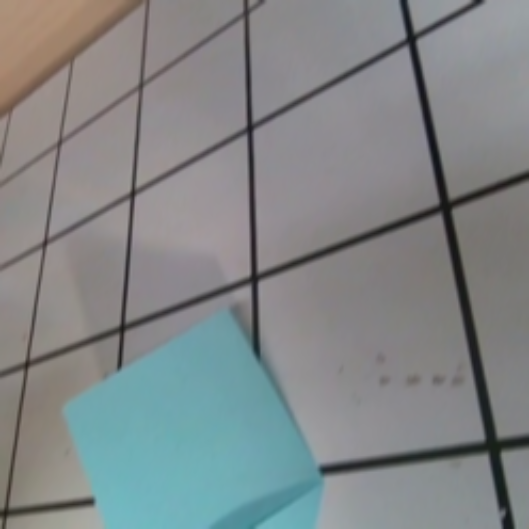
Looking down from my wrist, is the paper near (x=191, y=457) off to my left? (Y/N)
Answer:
Y
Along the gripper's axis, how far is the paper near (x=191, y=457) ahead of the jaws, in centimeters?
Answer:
approximately 14.7 cm
